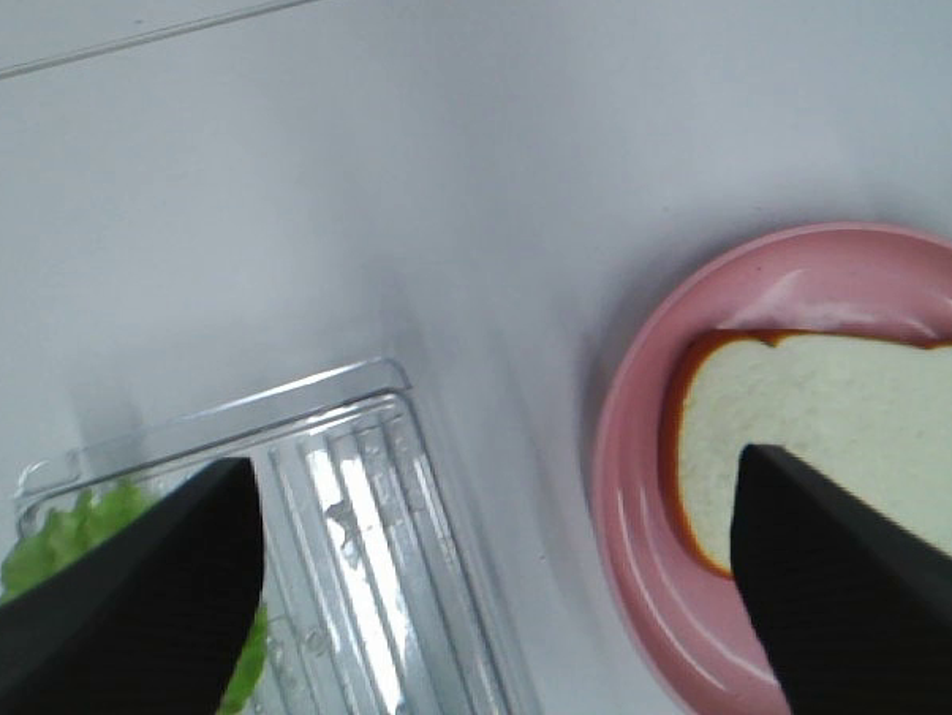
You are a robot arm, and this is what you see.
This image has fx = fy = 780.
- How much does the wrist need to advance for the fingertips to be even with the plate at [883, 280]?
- 19.6 centimeters.
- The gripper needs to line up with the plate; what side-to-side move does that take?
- Right 16.1 centimeters.
